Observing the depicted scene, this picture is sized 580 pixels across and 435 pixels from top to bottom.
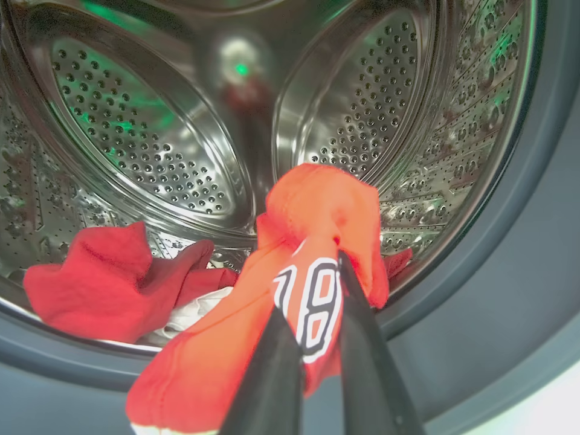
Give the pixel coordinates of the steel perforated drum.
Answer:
(145,138)

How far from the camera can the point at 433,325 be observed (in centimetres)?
13.4

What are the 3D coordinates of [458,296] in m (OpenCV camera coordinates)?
(0.076, 0.036, 0.125)

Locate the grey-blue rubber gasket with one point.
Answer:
[569,181]

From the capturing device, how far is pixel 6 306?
18.3cm

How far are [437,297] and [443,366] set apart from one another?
30mm

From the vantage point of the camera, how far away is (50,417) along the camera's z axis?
0.16 metres

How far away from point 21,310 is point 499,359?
25.1 cm

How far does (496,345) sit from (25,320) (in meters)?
0.25

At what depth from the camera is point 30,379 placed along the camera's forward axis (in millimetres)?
172

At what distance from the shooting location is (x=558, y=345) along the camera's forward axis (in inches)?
3.30

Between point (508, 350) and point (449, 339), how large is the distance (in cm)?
2.8

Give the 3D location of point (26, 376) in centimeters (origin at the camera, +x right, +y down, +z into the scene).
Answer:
(-14.7, 8.9, 17.2)

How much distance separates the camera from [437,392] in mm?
118

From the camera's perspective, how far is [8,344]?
17.7cm

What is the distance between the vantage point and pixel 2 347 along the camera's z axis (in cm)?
17.4
